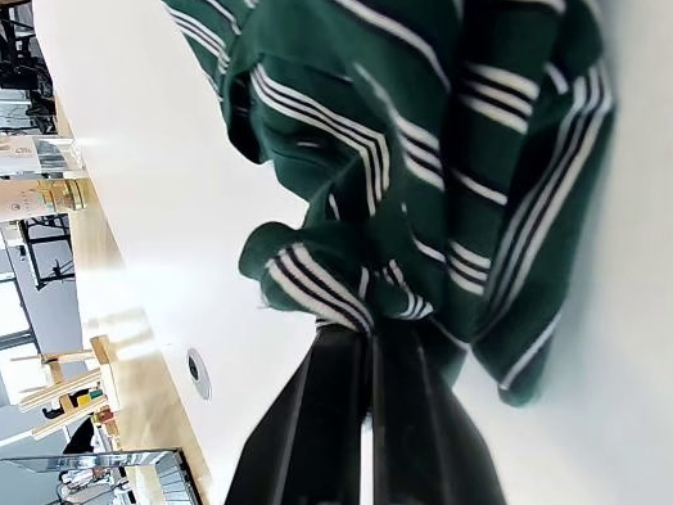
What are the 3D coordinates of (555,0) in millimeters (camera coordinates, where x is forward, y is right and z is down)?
(70, 38, -43)

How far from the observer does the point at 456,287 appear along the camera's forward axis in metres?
0.08

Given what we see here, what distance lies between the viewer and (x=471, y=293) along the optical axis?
0.08 metres

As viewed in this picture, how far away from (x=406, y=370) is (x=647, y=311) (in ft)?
0.18

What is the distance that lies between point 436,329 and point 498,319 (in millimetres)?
14

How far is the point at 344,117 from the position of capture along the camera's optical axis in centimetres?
11.0

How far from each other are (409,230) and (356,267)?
0.53 inches

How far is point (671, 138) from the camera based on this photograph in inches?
2.97

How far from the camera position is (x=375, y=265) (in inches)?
3.41

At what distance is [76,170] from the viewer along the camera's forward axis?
713 millimetres

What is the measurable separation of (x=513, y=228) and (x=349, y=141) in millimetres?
51

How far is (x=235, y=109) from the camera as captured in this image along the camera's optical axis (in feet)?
0.58

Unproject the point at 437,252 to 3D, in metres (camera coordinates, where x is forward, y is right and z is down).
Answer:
(0.078, 0.021, 0.000)

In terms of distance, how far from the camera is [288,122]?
0.12m

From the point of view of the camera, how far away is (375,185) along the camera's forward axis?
0.328 feet

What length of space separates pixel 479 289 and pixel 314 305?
3.4 centimetres

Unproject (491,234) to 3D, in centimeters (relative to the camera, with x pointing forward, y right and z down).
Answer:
(7.5, 3.0, -0.3)
